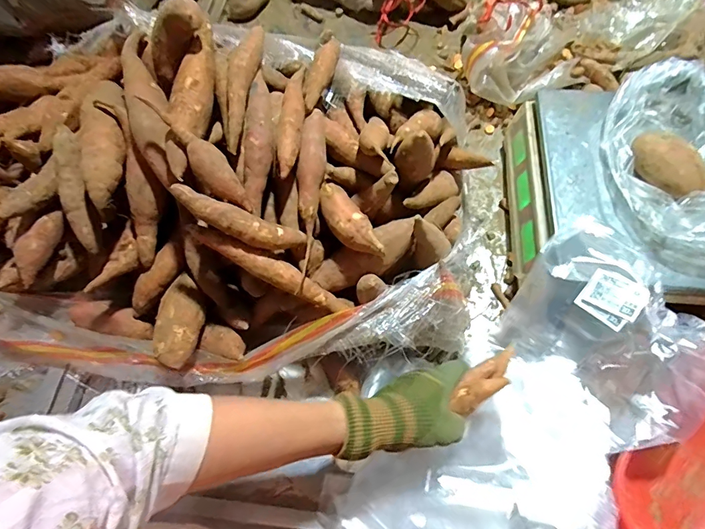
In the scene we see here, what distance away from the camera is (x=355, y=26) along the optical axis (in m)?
0.867

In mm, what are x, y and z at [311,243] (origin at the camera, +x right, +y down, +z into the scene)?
(-46, -23, 483)

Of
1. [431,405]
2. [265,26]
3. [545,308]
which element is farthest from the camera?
[265,26]

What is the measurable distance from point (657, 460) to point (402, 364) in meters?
0.304

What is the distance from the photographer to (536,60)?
741 mm

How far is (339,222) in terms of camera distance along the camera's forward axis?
45.9cm

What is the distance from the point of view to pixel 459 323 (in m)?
0.508

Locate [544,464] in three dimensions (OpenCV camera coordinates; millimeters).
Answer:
(203, 213, 446)

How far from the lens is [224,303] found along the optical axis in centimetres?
51.9

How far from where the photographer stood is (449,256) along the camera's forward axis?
505 millimetres

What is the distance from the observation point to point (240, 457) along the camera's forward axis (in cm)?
35.7

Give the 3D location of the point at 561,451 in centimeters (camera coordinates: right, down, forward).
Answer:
(22.4, 20.1, 45.2)

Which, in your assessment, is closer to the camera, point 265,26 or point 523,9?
point 523,9

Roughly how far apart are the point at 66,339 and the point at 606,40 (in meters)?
0.967

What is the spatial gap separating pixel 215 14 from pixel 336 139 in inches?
22.03

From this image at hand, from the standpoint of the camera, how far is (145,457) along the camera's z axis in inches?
12.18

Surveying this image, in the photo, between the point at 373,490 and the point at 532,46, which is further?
the point at 532,46

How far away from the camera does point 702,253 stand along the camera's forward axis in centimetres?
51.2

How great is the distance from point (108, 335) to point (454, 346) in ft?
1.418

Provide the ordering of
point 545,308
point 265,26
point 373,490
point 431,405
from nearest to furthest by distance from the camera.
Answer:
point 431,405 → point 373,490 → point 545,308 → point 265,26

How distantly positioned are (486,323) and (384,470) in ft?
0.807

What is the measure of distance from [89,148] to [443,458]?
20.60 inches

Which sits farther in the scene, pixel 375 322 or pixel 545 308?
pixel 545 308
